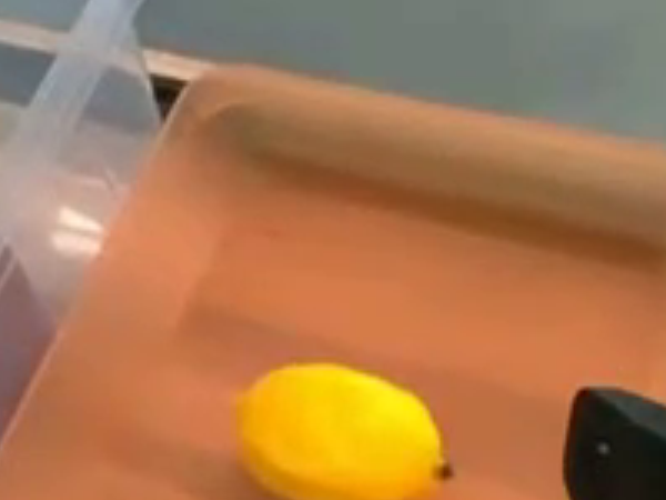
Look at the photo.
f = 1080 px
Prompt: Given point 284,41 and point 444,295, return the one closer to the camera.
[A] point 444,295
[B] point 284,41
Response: A

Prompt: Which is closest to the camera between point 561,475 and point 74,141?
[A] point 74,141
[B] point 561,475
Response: A

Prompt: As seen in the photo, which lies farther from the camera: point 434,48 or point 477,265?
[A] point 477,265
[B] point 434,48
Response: B

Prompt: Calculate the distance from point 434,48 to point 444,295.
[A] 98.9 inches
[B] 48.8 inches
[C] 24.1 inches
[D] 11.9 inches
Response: B

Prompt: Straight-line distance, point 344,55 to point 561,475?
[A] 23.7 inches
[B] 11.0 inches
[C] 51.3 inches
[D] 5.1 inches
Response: C

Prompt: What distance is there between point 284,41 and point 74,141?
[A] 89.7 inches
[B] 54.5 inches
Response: B

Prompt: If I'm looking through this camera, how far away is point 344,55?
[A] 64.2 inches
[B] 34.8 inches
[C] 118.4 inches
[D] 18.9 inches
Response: A

